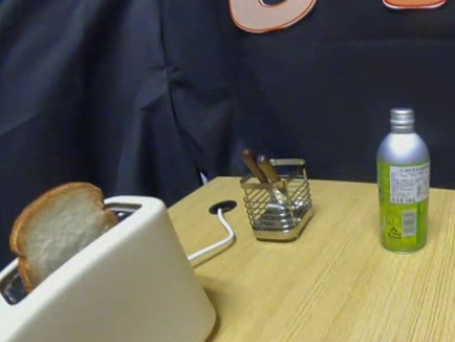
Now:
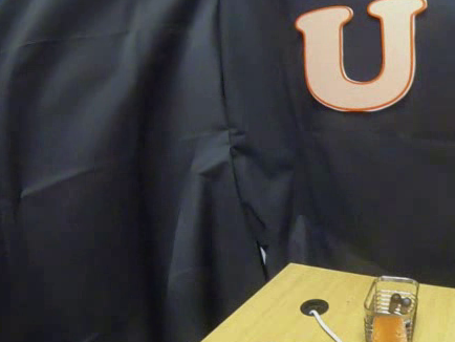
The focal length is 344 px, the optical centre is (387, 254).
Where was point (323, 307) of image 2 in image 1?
[230, 206]
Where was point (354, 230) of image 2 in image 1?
[284, 146]
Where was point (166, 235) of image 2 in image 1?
[110, 169]
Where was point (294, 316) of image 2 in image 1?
[199, 216]
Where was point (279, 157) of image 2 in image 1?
[214, 87]
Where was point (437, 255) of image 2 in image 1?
[361, 160]
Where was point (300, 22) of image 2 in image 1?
out of view
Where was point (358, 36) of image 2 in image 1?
out of view
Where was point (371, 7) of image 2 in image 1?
out of view
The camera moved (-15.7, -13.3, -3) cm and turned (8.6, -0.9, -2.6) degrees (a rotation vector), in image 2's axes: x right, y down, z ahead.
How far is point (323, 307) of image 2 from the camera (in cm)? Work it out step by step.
In image 1: (230, 206)
Lens distortion: too large to triangulate
Estimated depth ≈ 62.6 cm
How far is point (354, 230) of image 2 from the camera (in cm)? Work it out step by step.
In image 1: (284, 146)
Lens distortion: too large to triangulate
Estimated depth ≈ 90.0 cm
